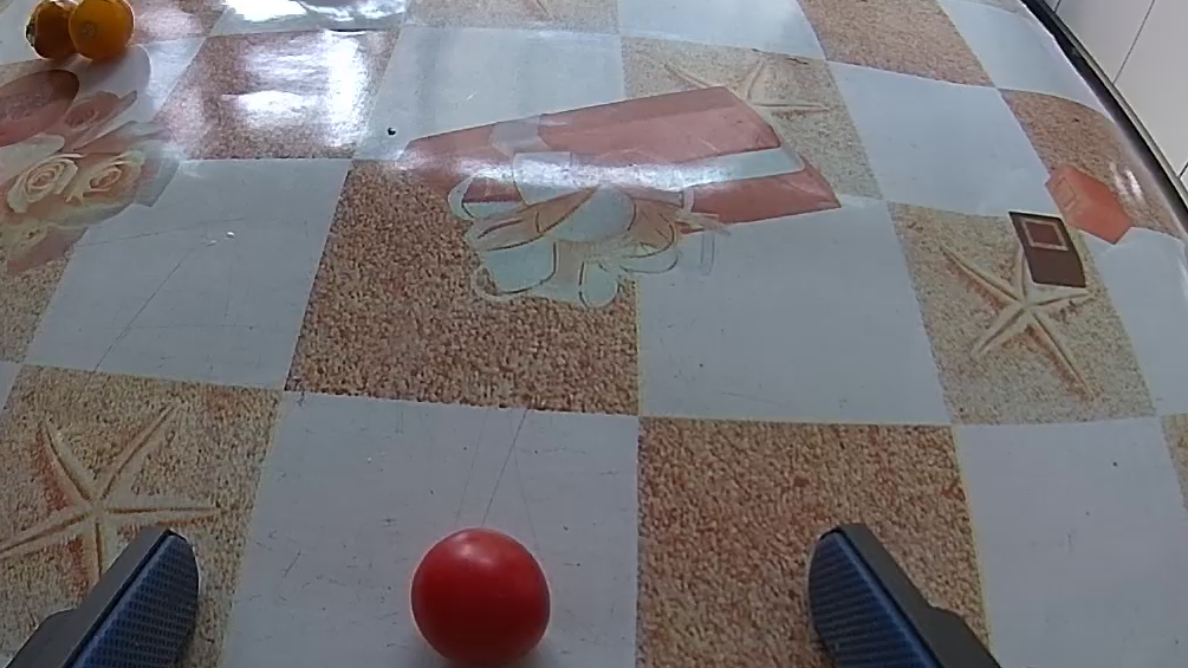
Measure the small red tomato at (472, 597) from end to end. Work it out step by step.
Actual span ≈ 1.9 cm
Edge pixels: (411, 597), (549, 597)
Span in pixels = 549 - 411 = 138 px
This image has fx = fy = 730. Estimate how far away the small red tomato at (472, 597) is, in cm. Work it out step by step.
Distance = focal length · actual span / span in pixels = 730 · 1.9 / 138 = 10.1 cm
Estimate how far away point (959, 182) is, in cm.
16.7
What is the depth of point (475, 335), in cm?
14.0
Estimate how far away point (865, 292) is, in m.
0.145
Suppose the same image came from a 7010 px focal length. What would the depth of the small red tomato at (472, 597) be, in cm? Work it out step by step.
Distance = focal length · actual span / span in pixels = 7010 · 1.9 / 138 = 96.5 cm
